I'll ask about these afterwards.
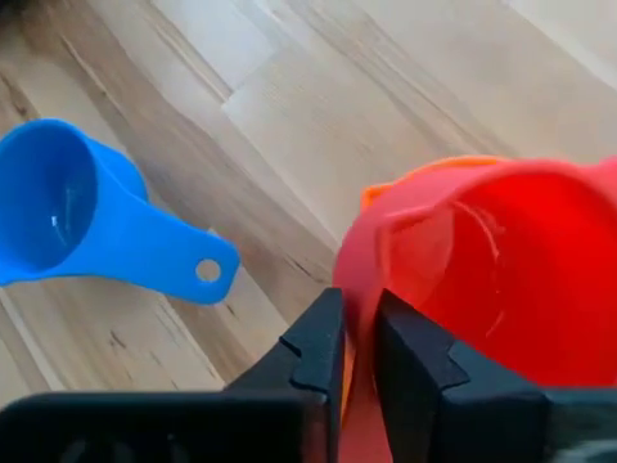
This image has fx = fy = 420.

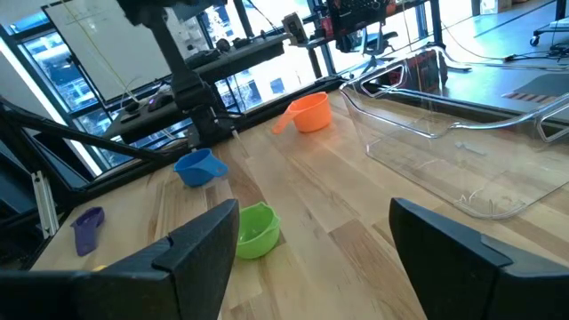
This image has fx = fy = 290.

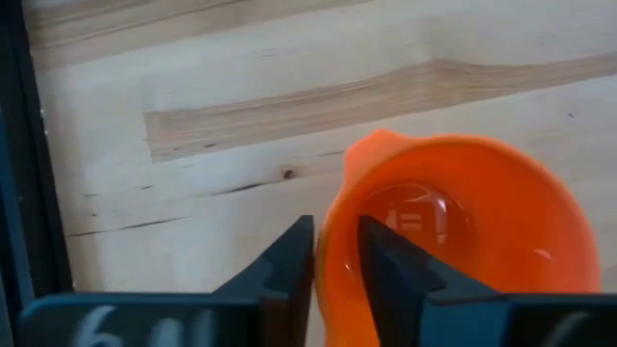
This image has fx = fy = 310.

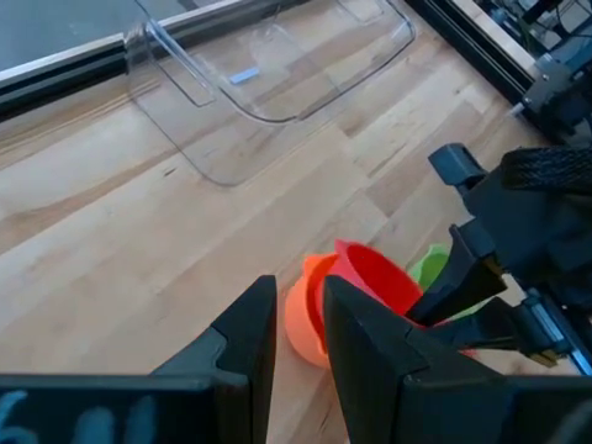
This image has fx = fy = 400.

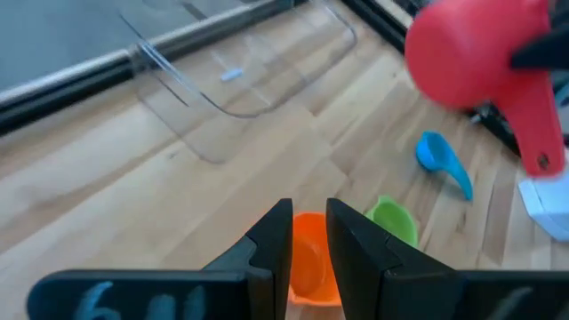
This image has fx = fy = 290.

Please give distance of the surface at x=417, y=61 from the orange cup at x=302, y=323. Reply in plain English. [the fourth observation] That's roughly 0.473 m.
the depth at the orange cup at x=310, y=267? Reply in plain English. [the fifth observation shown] It's about 0.307 m away.
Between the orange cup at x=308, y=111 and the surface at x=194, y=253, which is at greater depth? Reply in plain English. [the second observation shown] The orange cup at x=308, y=111, it's more distant.
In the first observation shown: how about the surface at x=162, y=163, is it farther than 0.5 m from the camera No.
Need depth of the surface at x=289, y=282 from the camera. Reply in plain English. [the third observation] Looks like 0.062 m.
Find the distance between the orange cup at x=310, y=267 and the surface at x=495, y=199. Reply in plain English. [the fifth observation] Straight line: 0.401 m.
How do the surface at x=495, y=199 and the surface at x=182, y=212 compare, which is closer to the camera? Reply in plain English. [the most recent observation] Closer: the surface at x=182, y=212
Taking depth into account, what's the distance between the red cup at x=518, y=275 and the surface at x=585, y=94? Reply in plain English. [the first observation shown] Just about 0.098 m.
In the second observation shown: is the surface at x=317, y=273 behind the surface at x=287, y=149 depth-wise No.
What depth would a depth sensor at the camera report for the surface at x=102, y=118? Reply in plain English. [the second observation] Its depth is about 3.141 m.
